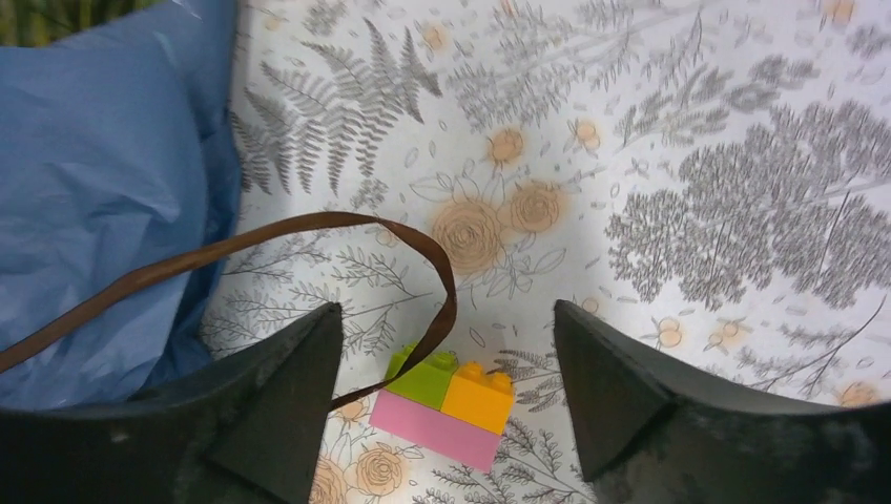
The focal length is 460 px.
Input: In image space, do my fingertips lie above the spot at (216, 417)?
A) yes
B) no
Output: A) yes
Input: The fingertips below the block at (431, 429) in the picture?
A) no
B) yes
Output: A) no
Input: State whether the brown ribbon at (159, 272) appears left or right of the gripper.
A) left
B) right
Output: A) left
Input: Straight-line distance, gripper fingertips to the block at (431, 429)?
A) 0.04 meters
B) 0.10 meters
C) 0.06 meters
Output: B) 0.10 meters
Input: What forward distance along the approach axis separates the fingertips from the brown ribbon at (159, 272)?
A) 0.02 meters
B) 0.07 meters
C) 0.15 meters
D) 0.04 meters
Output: D) 0.04 meters
